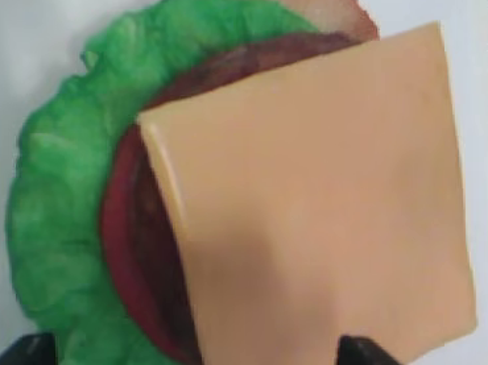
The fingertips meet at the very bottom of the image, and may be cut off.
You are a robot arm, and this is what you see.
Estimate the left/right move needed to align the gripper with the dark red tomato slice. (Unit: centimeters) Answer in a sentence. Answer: It comes to 1.7 centimeters left.
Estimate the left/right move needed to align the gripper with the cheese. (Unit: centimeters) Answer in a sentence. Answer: It comes to 2.7 centimeters right.
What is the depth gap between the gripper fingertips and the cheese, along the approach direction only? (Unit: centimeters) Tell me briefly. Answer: The cheese: 3.7 centimeters.
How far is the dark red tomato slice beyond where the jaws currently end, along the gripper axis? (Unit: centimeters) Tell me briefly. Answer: 3.6 centimeters along the approach axis.
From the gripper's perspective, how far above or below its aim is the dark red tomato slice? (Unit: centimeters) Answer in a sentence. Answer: Shift 1.2 centimeters up to line up.
